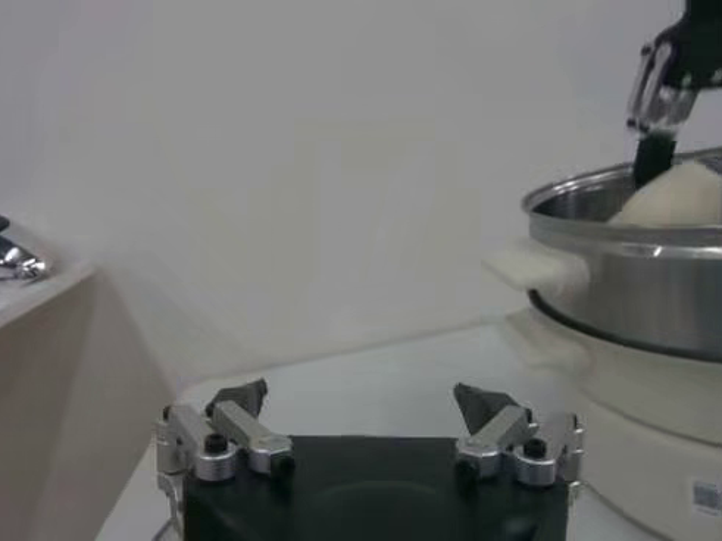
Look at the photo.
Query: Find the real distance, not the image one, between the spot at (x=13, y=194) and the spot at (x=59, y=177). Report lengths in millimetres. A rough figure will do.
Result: 69
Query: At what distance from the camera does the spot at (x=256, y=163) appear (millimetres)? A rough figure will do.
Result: 627
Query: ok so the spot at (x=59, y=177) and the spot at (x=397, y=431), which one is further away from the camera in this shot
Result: spot at (x=59, y=177)
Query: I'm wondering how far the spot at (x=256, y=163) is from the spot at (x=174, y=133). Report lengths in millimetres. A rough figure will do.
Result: 111
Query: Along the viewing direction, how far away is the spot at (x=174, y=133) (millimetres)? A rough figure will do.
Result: 612
